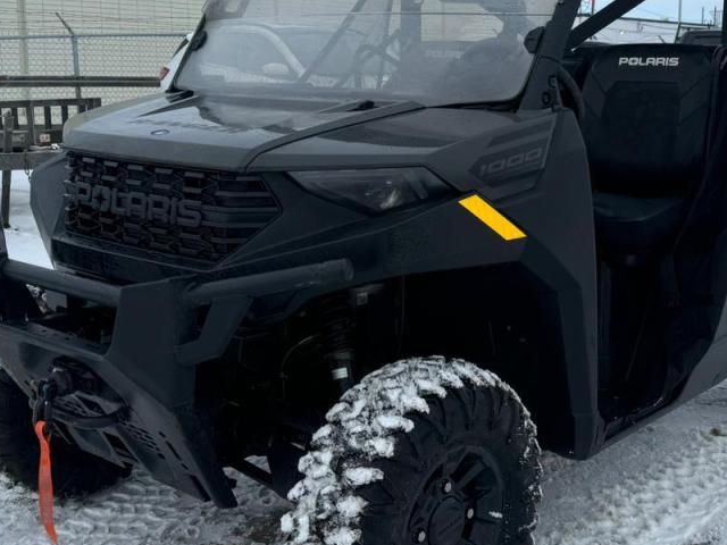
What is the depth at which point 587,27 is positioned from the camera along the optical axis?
10.6ft

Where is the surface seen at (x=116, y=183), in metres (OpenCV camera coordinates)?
(-0.62, -0.23, 2.78)

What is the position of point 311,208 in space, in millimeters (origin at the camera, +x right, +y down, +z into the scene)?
(-117, -149, 2483)

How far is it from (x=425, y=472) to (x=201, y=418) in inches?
21.4

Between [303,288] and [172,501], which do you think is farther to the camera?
[172,501]

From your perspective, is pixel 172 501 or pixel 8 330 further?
pixel 172 501

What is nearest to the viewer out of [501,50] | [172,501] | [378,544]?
[378,544]

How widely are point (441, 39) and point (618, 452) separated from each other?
5.93ft

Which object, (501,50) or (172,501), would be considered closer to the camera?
(501,50)

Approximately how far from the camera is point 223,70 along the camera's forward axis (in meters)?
3.42

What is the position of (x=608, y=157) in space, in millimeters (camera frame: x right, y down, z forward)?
(875, -412, 3750)

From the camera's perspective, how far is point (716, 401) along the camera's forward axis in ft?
14.9

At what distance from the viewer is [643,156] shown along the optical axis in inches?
144

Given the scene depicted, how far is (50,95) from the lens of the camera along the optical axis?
1866 centimetres

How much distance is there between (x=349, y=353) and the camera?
2.91 meters

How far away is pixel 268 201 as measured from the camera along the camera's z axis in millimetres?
2495

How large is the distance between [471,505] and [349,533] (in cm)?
44

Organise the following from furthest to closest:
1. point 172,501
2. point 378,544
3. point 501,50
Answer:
point 172,501
point 501,50
point 378,544

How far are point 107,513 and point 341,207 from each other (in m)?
1.62

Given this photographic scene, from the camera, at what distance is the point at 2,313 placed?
288 cm

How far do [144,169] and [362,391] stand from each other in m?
0.78

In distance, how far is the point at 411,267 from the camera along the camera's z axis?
2.54 meters

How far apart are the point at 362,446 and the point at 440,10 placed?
1.32m
